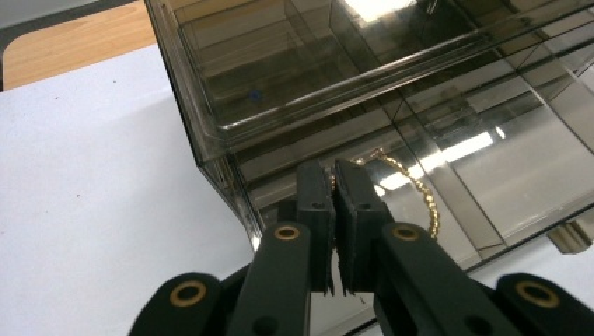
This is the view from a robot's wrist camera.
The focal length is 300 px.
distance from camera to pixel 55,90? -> 0.242 m
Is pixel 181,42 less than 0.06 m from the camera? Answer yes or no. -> no
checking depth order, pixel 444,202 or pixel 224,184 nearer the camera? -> pixel 224,184
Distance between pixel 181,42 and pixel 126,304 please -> 0.149 m
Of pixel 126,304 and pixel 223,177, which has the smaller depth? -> pixel 223,177
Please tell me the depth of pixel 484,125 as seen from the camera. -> 0.215 m
